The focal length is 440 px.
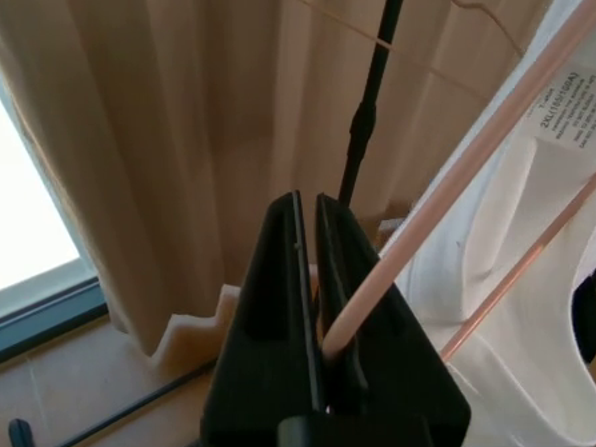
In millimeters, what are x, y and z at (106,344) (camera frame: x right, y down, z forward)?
(-556, 352, 1228)

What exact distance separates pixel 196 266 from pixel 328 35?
593 mm

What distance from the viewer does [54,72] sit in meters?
0.61

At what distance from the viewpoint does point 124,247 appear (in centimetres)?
90.3

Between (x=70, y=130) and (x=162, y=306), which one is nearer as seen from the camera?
(x=70, y=130)

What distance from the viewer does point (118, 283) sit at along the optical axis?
36.48 inches

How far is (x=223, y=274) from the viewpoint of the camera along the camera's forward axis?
122.9cm

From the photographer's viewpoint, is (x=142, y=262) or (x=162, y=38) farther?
(x=142, y=262)

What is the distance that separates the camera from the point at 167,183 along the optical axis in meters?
0.85

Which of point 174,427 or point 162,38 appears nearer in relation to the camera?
point 162,38

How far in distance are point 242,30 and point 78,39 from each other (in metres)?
0.25

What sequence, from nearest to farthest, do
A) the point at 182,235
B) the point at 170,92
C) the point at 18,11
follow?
the point at 18,11 < the point at 170,92 < the point at 182,235

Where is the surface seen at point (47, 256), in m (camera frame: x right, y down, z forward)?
(-0.738, 0.098, 1.241)

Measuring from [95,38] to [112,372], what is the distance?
35.71 inches

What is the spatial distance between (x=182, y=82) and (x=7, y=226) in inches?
28.43

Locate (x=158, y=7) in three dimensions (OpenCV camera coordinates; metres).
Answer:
(-0.199, -0.307, 0.611)

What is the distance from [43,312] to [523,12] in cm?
137.9

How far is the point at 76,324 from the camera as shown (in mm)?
1244

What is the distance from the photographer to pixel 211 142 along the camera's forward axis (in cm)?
89.1

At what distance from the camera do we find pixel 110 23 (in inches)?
24.04

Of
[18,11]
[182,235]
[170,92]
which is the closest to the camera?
[18,11]

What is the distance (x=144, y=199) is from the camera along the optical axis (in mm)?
877

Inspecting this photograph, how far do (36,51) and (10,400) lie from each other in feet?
3.19
